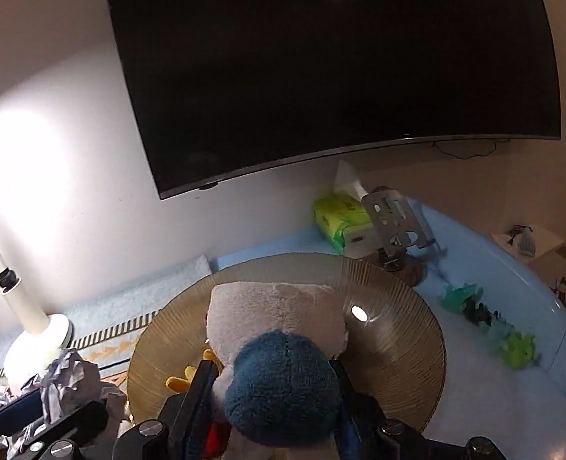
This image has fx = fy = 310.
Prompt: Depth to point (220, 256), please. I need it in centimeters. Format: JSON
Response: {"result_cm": 52.1}

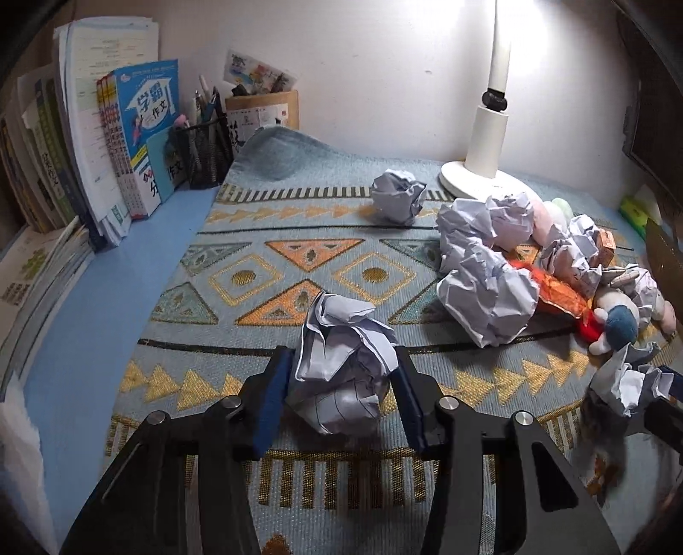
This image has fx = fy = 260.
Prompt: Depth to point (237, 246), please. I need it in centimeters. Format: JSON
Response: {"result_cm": 21.8}

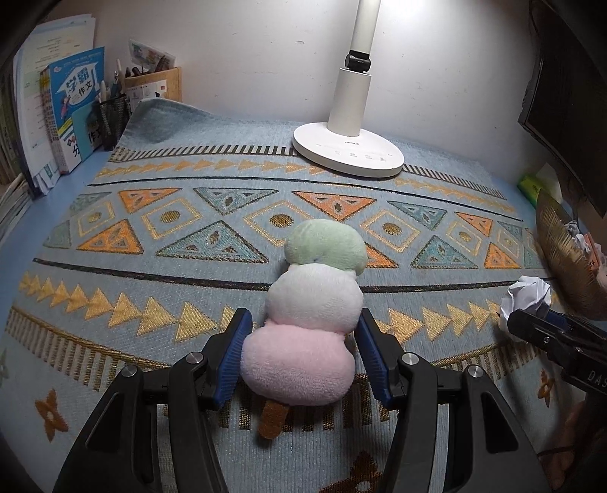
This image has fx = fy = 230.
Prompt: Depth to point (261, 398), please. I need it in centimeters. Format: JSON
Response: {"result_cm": 10.1}

